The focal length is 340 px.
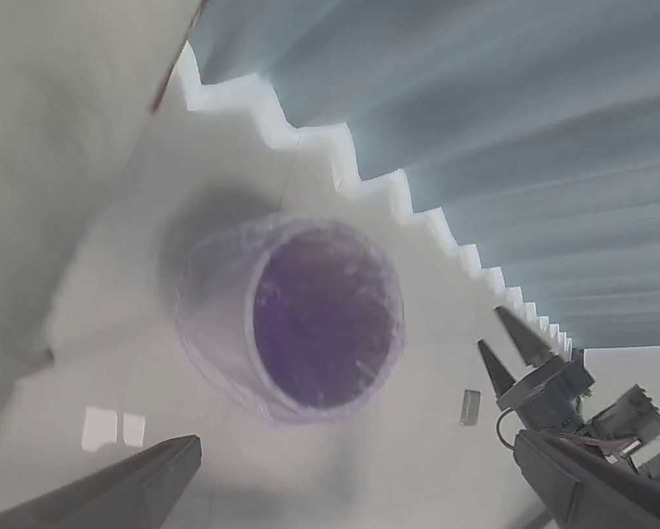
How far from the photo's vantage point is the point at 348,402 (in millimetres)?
372

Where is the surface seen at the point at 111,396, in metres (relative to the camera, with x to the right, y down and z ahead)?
(-0.311, 0.183, 0.410)

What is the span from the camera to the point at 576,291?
3.559ft

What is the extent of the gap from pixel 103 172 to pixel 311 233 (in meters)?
0.315

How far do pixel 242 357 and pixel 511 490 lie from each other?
149.1 centimetres

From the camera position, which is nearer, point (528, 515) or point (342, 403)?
point (342, 403)

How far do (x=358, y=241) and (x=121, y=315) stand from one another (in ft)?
1.152

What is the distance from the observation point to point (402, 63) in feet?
1.411

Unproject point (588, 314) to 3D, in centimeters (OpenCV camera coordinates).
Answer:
(116.1, 22.1, 125.7)

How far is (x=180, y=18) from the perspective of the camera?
4.38 inches

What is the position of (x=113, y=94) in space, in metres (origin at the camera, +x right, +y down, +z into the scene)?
(-0.067, -0.052, 0.088)

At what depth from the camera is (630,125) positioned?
456 millimetres

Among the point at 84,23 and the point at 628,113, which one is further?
the point at 628,113

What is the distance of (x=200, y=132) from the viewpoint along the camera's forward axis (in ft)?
1.815

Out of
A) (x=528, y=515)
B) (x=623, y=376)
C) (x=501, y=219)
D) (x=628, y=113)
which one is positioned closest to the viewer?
(x=628, y=113)

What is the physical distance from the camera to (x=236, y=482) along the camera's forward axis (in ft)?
1.631

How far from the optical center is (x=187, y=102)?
0.542 m

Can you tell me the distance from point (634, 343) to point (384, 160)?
194.2 centimetres

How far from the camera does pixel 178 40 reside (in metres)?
0.115

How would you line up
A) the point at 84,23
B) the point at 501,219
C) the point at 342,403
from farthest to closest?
the point at 501,219
the point at 342,403
the point at 84,23

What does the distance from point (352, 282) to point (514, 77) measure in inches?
16.41

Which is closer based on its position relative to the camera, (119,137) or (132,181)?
(119,137)

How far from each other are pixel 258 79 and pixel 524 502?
1979 mm
